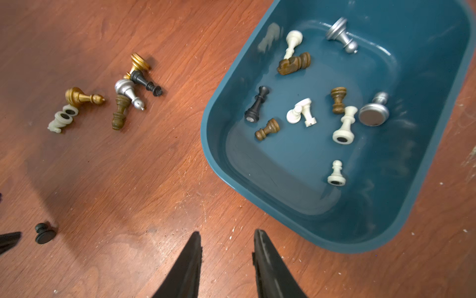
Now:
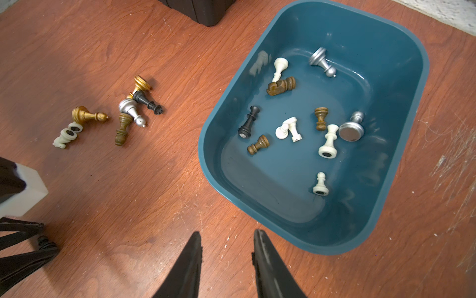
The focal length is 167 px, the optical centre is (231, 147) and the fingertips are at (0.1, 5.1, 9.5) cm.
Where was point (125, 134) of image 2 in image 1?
[122, 118]
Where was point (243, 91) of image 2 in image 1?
[250, 70]
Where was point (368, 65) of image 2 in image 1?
[395, 39]
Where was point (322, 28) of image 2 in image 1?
out of view
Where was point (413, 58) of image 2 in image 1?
[455, 27]
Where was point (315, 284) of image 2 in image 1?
[327, 280]
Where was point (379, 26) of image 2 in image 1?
out of view
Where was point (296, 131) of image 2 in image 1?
[310, 115]
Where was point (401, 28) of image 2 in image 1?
out of view
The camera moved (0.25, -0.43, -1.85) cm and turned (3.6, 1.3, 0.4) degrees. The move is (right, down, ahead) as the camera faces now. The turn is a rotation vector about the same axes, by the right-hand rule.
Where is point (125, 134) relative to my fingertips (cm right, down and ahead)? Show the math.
Same point in image 1: (122, 118)
Lens distortion: small
Corrected for the turn = (122, 118) rotated by (-3.6, -1.3, -0.4) degrees = (117, 129)
Parallax in x = 117 − 125 = -8 px, too small to triangulate
Depth by eye ≈ 23.8 cm
Right of the camera ≈ -15.2 cm
Down from the camera ≈ -1.7 cm
Offset = (right, down, depth) − fingertips = (-15.2, -1.7, 23.8) − (0.1, 5.1, 9.5) = (-15.3, -6.8, 14.3) cm
If I closed now, would that point be between the fingertips? no
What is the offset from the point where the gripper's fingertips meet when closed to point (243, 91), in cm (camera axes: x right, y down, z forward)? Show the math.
Same point in image 1: (250, 70)
Lens distortion: small
Corrected for the turn = (250, 70) rotated by (-3.6, -1.3, -0.4) degrees = (245, 82)
Parallax in y = 82 − 91 = -9 px, too small to triangulate
Depth by eye ≈ 20.8 cm
Right of the camera ≈ 1.5 cm
Down from the camera ≈ -6.5 cm
Offset = (right, down, depth) − fingertips = (1.5, -6.5, 20.8) − (0.1, 5.1, 9.5) = (1.4, -11.6, 11.3) cm
If I closed now, would that point be between the fingertips? no
